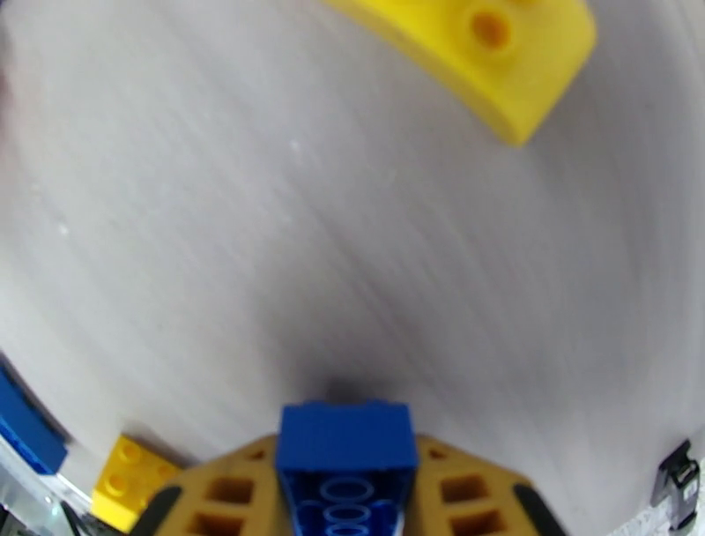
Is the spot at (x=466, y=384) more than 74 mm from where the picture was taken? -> Yep.
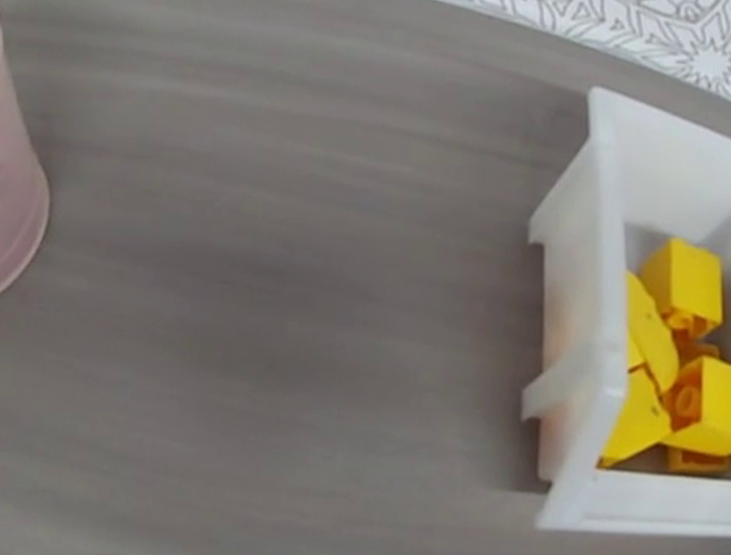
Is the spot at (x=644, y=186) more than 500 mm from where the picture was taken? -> Nope.
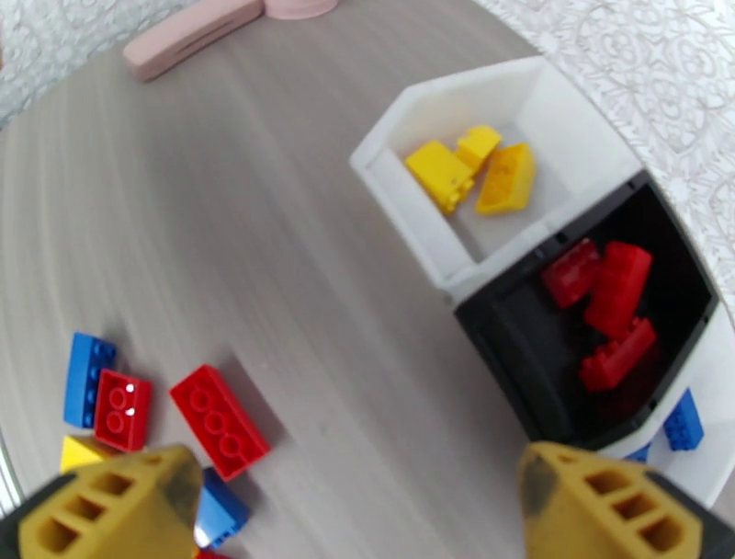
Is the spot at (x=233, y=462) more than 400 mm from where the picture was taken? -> Nope.
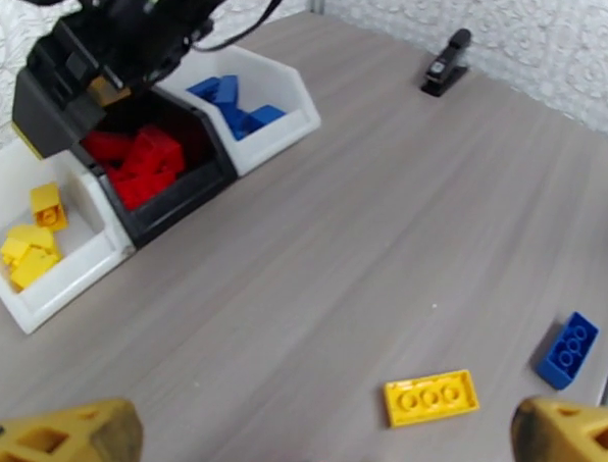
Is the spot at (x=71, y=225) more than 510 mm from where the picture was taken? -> Nope.
